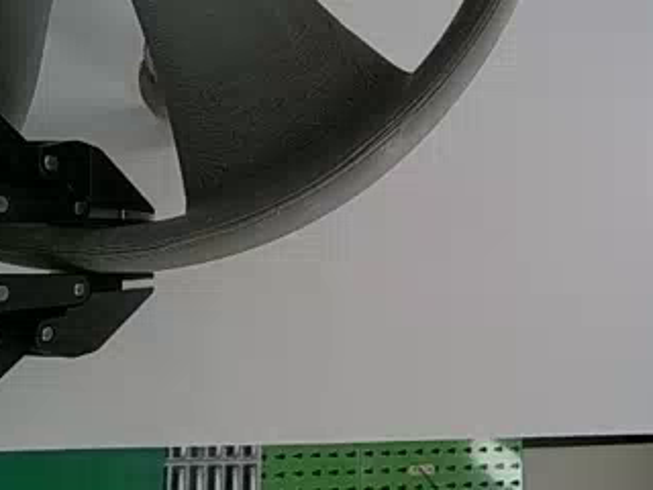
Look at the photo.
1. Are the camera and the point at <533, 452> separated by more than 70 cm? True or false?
True.
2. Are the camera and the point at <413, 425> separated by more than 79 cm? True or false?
False.
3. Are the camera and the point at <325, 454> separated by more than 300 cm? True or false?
False.
